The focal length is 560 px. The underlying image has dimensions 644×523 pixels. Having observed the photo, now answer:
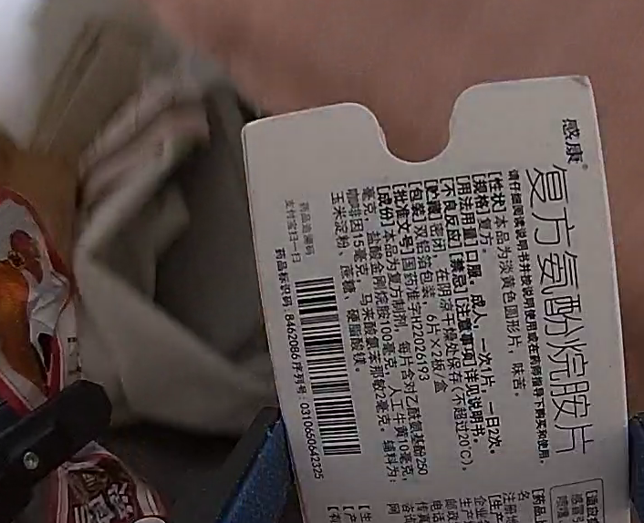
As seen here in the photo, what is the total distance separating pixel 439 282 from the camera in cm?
10.7

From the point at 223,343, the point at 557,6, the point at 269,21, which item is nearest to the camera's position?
the point at 557,6

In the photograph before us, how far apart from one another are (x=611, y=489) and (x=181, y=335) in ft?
2.143

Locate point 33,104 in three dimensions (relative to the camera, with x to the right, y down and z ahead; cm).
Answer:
(-50.6, -25.8, 84.7)

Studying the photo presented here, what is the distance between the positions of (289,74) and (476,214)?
9.51 inches

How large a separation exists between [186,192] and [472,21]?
62.5cm

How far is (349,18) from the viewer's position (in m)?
0.296

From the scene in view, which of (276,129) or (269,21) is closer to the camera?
(276,129)

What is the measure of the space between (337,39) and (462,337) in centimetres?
23.9

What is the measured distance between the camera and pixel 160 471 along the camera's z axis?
28.51 inches

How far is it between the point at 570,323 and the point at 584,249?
1.5 centimetres

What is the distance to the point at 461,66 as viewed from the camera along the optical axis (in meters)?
0.254

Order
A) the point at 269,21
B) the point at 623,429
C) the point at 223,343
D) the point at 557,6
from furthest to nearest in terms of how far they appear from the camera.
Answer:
the point at 223,343, the point at 269,21, the point at 557,6, the point at 623,429

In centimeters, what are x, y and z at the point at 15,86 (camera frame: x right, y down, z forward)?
(-52.7, -28.1, 80.7)

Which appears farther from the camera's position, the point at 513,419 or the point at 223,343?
the point at 223,343

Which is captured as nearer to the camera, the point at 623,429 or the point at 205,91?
the point at 623,429

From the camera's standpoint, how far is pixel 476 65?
24.9cm

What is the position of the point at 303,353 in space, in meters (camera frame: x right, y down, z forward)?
(-0.004, 0.019, 0.113)

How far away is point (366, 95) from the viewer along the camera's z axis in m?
0.285

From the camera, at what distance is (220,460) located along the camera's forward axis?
80.2 cm

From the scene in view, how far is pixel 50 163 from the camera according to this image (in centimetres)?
73.2

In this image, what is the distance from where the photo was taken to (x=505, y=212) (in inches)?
4.10

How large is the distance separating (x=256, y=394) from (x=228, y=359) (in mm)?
68
